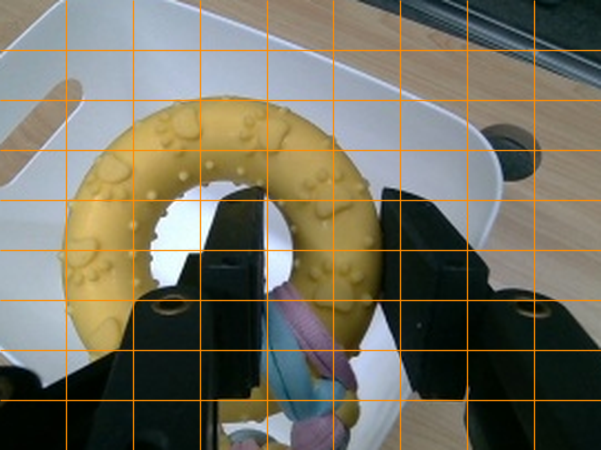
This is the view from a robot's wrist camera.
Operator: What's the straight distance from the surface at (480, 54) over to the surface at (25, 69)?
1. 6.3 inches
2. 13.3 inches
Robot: 2
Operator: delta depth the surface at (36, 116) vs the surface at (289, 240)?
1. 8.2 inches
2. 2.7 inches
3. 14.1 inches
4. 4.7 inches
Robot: 2
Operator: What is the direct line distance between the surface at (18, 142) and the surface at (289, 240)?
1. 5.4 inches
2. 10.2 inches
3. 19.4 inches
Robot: 2
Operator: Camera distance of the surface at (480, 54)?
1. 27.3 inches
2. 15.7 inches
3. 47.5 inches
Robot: 2
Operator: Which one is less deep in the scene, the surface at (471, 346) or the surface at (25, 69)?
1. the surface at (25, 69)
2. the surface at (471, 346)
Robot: 2
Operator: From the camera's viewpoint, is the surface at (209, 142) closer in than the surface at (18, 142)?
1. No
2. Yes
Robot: 2
